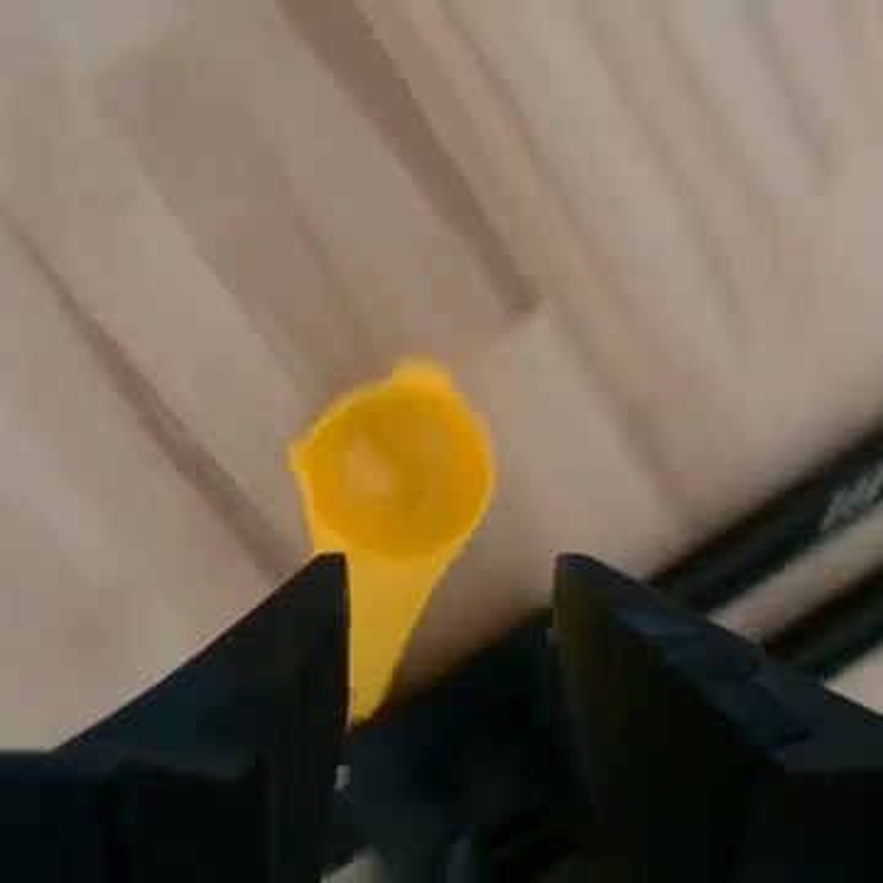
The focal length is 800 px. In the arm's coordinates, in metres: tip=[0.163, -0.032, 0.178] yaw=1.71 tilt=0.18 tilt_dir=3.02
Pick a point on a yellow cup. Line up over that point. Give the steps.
Yellow cup: pixel (396, 469)
Going straight down, the gripper lands at: (395, 407)
Gap right in the image ~ 0.000 m
Gap up in the image ~ -0.021 m
Image right, in the arm's axes = (cos(yaw), sin(yaw)) = (cos(1.71), sin(1.71)) = (-0.139, 0.990)
Image up, in the arm's axes = (-sin(yaw), cos(yaw)) = (-0.990, -0.139)
Move = gap right * image right + gap up * image up = 0.000 * (-0.139, 0.990) + (-0.021) * (-0.990, -0.139) = (0.021, 0.003) m
Goal = tip + move = (0.163, -0.032) + (0.021, 0.003) = (0.184, -0.029) m
Distance to move = sqrt(0.021**2 + 0.003**2) = 0.021 m
Lined up before the move (within 0.02 m)? 0.021 >= 0.02, so no
